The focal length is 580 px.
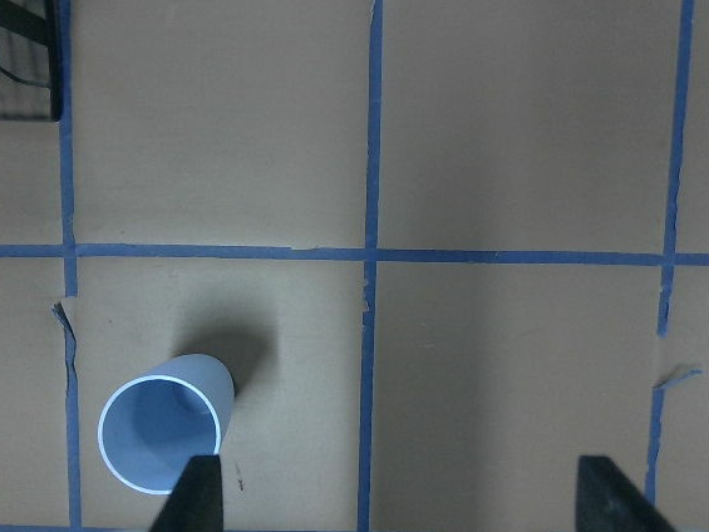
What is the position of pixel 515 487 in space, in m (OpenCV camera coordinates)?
(0.135, 0.186, 0.492)

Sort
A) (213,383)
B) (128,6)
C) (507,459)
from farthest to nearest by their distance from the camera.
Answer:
(507,459)
(128,6)
(213,383)

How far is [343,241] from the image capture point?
1.540ft

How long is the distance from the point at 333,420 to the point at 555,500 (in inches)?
7.86

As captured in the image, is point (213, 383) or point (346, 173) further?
point (346, 173)

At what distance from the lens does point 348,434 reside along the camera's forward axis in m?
0.486

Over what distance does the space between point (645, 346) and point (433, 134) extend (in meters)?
0.247

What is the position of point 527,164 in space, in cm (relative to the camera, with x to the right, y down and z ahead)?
(13.8, -8.1, 46.5)

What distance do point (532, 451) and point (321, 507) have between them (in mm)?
183

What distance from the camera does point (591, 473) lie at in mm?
137

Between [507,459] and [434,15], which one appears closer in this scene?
[434,15]

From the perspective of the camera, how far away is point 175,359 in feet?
1.456

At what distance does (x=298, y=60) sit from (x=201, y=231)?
0.155 m

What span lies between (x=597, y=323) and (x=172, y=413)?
0.353 metres

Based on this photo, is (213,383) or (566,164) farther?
(566,164)

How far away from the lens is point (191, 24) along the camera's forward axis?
450 mm

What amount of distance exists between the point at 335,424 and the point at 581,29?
0.373m

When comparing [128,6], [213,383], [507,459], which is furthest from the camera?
[507,459]

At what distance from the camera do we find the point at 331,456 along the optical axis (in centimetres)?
48.8

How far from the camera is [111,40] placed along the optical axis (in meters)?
0.450

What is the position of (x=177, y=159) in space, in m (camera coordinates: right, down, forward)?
(-0.141, -0.084, 0.461)

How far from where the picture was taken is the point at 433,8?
45.1 centimetres

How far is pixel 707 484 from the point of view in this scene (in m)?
0.495
